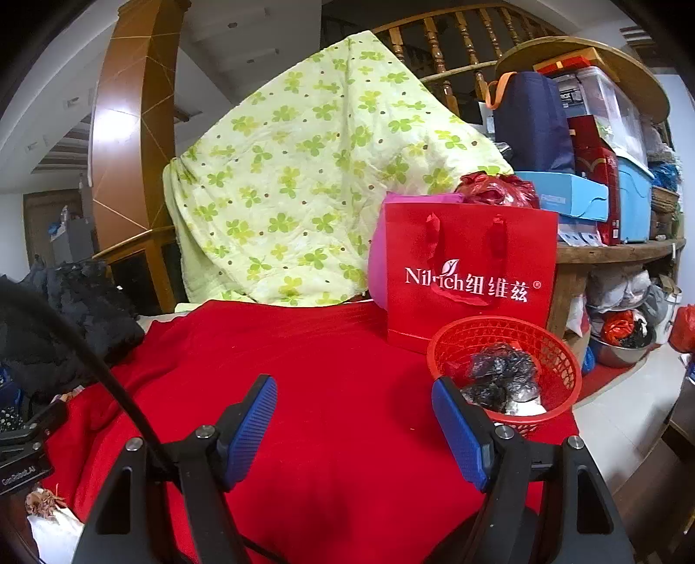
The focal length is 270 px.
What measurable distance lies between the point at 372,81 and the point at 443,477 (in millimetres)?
1327

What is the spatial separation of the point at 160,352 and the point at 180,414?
0.32 metres

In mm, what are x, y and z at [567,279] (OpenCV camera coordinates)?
(567, -70, 536)

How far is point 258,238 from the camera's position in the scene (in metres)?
1.11

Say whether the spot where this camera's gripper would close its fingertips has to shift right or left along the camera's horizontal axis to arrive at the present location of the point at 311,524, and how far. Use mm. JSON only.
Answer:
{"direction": "left", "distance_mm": 53}

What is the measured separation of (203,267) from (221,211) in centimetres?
28.3

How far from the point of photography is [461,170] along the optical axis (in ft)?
2.06

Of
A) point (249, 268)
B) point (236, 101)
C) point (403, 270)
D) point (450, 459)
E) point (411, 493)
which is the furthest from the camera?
point (236, 101)

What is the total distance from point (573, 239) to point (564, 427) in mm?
466

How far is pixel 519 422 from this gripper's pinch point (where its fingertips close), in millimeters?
222

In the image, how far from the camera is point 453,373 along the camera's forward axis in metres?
0.39

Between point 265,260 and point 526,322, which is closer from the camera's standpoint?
point 526,322

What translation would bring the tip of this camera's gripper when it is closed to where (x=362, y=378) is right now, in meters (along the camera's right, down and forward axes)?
(0.019, 0.114, 0.409)

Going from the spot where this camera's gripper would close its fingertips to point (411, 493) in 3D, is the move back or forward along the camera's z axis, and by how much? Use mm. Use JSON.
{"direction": "forward", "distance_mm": 156}

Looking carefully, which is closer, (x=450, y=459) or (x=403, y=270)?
(x=450, y=459)

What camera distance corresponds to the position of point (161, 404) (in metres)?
0.49

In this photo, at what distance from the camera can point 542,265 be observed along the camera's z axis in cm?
37.0

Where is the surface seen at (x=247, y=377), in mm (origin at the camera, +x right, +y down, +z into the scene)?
(-252, 171, 592)

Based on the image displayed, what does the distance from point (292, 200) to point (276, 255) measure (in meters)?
0.26

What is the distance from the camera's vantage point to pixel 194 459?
0.06 metres

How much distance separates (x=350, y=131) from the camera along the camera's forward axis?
902mm

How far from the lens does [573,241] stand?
0.49 meters

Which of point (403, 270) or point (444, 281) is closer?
point (444, 281)

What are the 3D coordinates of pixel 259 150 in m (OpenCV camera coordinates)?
(-0.423, -0.714, 1.022)

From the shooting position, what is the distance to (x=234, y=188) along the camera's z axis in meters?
1.05

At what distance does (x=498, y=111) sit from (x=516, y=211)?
0.58 m

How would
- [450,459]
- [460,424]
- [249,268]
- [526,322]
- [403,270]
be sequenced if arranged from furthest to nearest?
[249,268] → [403,270] → [526,322] → [450,459] → [460,424]
